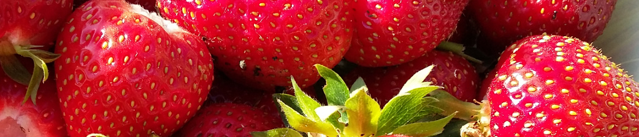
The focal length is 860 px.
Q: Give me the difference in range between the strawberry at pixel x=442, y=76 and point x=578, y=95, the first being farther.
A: 30 mm
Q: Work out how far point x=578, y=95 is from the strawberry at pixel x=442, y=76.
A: 37 mm
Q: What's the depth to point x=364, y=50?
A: 185 mm
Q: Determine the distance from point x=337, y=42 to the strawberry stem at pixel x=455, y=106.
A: 28 mm
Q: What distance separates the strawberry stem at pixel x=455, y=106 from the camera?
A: 178 mm
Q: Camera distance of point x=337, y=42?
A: 173 mm
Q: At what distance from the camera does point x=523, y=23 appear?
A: 190 mm
